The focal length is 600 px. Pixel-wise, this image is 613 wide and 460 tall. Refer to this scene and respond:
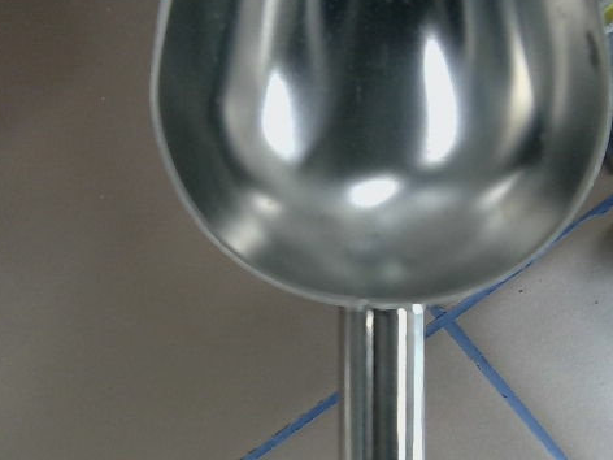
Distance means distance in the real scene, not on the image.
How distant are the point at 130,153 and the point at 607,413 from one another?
1.552ft

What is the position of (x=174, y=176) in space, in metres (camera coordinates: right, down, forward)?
(-0.030, -0.012, 0.139)

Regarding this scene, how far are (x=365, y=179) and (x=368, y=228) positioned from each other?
1.1cm

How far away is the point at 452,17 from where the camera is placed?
0.14 metres

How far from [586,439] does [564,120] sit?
1.680 ft

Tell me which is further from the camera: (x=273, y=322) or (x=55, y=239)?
(x=273, y=322)

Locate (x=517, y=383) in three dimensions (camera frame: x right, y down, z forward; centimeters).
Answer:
(17.5, 12.8, 49.2)

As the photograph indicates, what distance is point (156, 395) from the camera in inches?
16.49

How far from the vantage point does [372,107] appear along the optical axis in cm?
13.3

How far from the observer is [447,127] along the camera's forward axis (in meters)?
0.13

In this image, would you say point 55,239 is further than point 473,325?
No

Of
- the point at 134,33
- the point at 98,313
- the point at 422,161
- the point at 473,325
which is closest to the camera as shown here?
the point at 422,161

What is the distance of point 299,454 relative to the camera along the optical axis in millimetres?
477

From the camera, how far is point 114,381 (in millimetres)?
405

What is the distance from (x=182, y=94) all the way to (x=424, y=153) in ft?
0.19

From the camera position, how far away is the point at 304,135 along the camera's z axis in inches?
5.28

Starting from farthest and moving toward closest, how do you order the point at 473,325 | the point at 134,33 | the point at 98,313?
the point at 473,325
the point at 98,313
the point at 134,33

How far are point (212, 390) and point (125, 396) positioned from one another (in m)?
0.06

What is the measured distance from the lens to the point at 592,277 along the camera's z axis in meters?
0.45

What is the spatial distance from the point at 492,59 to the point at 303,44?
43mm

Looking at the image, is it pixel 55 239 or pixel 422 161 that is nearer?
pixel 422 161

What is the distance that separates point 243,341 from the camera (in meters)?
0.41

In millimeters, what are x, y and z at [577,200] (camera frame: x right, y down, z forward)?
(63, -7, 137)
